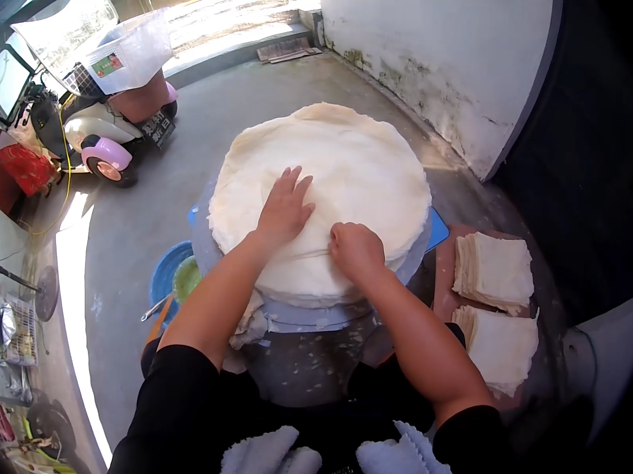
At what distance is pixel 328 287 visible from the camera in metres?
0.45

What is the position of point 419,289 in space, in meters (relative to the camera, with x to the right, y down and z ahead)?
(0.386, 0.198, 0.838)

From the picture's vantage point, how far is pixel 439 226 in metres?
0.57

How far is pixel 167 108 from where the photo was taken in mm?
1223

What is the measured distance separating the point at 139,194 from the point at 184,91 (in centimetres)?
111.1

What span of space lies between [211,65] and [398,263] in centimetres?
220.1

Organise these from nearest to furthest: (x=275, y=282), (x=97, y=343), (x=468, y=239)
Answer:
(x=275, y=282), (x=468, y=239), (x=97, y=343)

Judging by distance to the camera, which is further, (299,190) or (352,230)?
(299,190)

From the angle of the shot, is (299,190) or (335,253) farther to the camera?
(299,190)

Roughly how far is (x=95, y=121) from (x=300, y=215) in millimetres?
1358

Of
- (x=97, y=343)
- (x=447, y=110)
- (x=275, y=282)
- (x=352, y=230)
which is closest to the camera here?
(x=352, y=230)

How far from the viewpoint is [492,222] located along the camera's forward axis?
37.37 inches

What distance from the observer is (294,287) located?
45.4 cm

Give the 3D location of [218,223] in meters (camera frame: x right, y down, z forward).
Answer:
(-0.214, -0.029, 0.502)

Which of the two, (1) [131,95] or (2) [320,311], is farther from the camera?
(1) [131,95]

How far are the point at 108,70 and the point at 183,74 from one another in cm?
129.9

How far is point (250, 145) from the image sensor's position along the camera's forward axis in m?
0.59

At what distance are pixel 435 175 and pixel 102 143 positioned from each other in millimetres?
1763

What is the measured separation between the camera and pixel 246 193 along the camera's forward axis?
0.55m

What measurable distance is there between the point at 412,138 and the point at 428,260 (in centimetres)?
71.0

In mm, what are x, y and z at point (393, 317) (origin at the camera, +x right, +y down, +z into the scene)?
(113, 116, 326)

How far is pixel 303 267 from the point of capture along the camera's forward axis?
0.47 metres

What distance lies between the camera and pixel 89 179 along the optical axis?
4.145 feet
